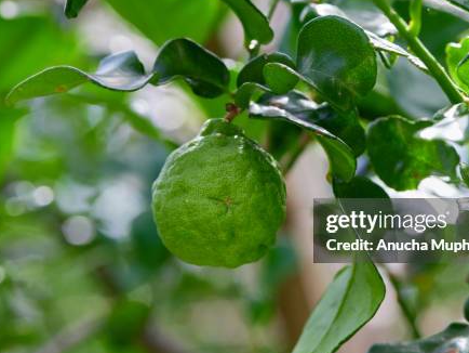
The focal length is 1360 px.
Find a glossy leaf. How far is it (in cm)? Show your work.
Pixel: (75, 77)
Edge pixels: (7, 95), (143, 68)
Size in the image = √((143 − 7)² + (95 − 68)²) = 139 px
Actual size ≈ 5.1 cm
Depth = focal length × actual size ÷ size in the image = 1360 × 5.1 ÷ 139 = 49.9 cm
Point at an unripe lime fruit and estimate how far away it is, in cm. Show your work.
Pixel: (219, 198)
Edge pixels: (211, 265), (228, 122)
Size in the image = √((228 − 211)² + (265 − 122)²) = 144 px
Actual size ≈ 5.4 cm
Depth = focal length × actual size ÷ size in the image = 1360 × 5.4 ÷ 144 = 51.0 cm
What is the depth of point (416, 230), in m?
0.548
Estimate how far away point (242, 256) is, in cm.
51.5
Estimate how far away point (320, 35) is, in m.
0.488
